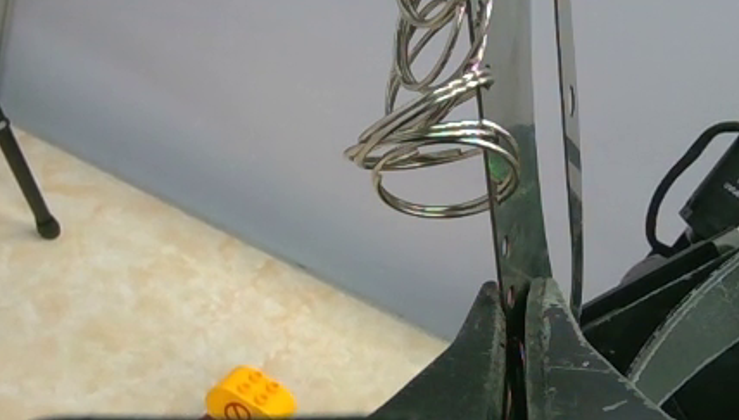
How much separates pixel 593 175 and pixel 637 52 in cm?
14.0

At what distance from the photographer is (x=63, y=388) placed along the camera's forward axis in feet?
2.16

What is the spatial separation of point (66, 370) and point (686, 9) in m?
0.63

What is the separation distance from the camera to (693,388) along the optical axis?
0.20 meters

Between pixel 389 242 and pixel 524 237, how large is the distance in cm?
75.9

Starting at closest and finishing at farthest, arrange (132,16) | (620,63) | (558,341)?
(558,341) → (620,63) → (132,16)

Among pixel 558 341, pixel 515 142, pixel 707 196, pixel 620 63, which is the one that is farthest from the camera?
pixel 620 63

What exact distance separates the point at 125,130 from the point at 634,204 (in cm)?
59.6

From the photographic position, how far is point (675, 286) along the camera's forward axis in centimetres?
22.1

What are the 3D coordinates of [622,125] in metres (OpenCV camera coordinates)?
(0.261, -0.088, 0.737)

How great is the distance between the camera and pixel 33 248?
2.530 ft

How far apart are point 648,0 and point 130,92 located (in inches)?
23.18

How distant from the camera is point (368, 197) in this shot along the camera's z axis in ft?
2.87

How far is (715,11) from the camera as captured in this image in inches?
26.01

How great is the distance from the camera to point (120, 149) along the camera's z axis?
958 millimetres

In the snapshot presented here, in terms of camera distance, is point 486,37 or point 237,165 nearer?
point 486,37

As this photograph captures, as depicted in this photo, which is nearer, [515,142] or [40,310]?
[515,142]

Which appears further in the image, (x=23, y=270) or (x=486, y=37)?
(x=23, y=270)

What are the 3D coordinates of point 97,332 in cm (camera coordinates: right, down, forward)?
(-23.1, 10.7, 71.3)

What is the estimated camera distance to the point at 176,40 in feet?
2.86

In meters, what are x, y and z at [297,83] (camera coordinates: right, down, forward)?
(-0.073, -0.138, 0.847)

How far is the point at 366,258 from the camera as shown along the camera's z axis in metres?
0.91

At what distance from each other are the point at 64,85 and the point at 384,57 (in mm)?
390
